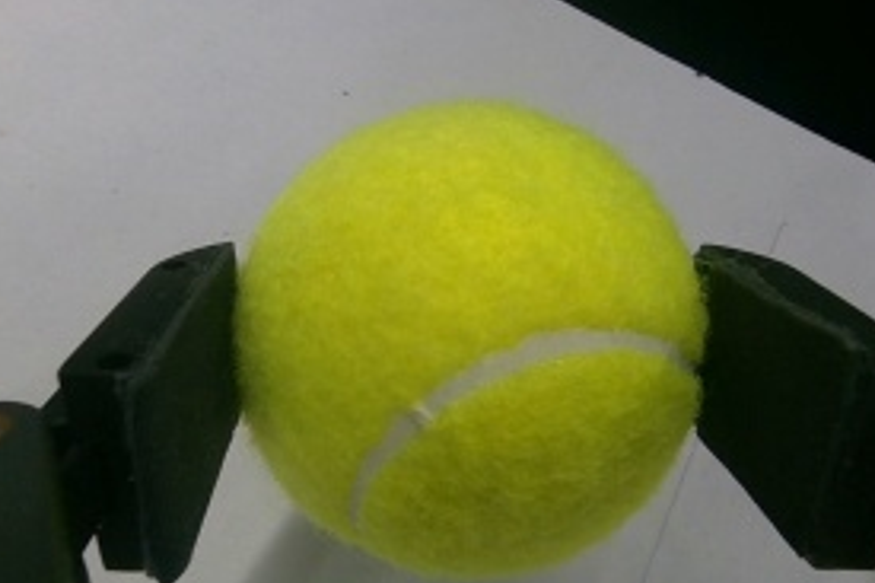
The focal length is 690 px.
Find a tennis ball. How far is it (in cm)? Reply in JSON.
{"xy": [472, 313], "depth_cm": 6.6}
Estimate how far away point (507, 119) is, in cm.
7.8
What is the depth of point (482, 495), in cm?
7.0
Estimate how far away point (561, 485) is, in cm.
7.1
